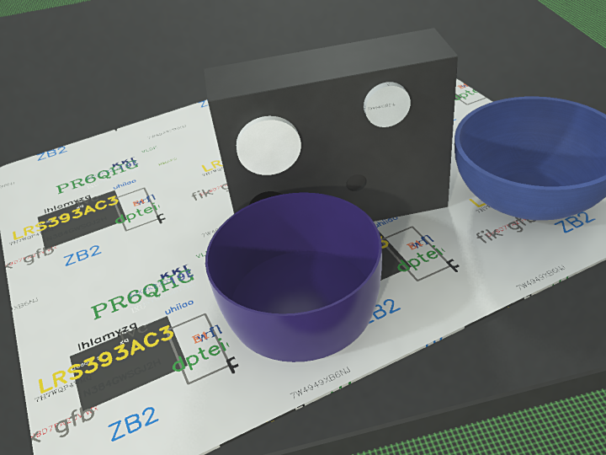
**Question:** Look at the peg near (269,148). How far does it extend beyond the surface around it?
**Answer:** 0.6 cm

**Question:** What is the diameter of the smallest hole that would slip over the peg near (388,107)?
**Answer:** 3.6 cm

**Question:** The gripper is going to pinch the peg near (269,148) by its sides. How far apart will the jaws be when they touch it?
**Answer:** 5.1 cm

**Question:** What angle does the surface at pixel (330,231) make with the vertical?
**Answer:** 8 degrees

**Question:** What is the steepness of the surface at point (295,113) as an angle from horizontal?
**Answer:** 90 degrees

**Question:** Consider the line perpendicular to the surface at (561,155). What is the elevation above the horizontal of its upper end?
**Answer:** 46 degrees

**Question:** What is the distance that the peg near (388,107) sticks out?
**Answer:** 0.7 cm

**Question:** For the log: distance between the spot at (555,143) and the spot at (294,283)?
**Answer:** 28.6 cm

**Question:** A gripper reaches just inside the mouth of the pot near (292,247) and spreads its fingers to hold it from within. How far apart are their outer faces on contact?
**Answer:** 12.8 cm

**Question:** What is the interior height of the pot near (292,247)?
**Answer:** 5.8 cm

